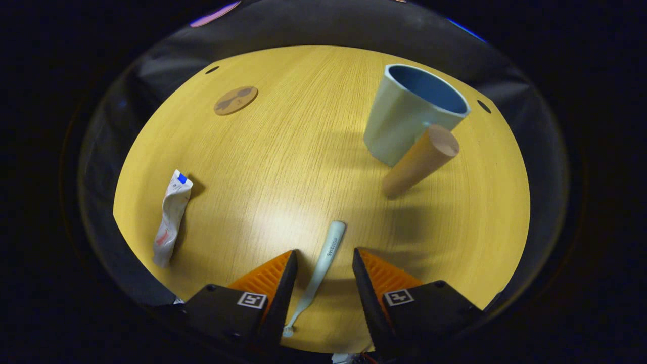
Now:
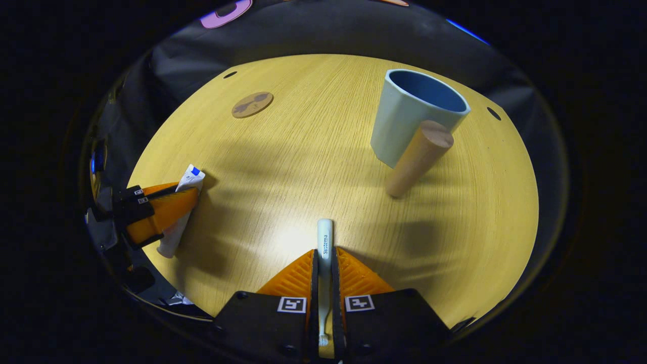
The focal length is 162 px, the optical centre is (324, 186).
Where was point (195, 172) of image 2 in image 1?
[182, 179]
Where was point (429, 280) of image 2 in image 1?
[426, 271]
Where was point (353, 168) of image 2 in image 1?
[346, 166]
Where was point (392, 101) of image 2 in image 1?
[391, 98]
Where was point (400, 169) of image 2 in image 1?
[399, 172]
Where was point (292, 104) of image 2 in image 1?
[278, 98]
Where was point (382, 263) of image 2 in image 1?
hidden
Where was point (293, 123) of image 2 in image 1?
[281, 119]
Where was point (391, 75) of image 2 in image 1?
[390, 70]
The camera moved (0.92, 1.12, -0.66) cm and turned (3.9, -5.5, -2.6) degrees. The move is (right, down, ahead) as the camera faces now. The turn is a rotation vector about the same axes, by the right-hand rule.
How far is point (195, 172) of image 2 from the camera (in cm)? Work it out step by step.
Match in image 1: (182, 179)
Lens distortion: too large to triangulate
Depth ≈ 16.3 cm
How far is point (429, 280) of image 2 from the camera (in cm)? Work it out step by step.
Match in image 1: (426, 271)
Lens distortion: too large to triangulate
Depth ≈ 11.7 cm
